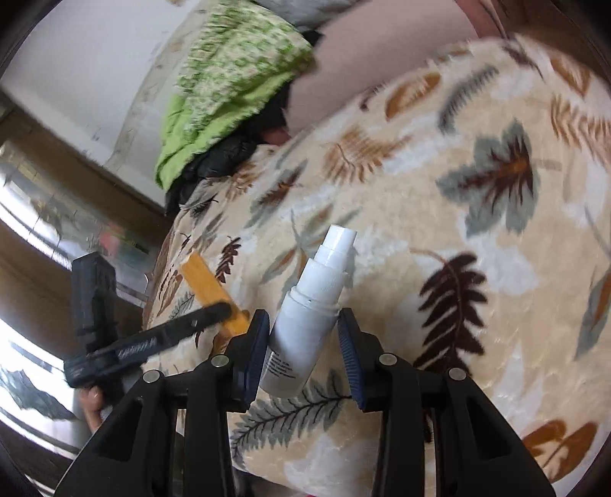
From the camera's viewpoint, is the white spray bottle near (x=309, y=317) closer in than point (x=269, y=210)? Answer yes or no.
Yes
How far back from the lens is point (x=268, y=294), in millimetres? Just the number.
319
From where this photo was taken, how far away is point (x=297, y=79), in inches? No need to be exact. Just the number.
19
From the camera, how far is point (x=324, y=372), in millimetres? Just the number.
202
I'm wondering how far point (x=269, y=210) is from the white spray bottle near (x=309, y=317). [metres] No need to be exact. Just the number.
0.35
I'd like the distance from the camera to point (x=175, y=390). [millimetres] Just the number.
65
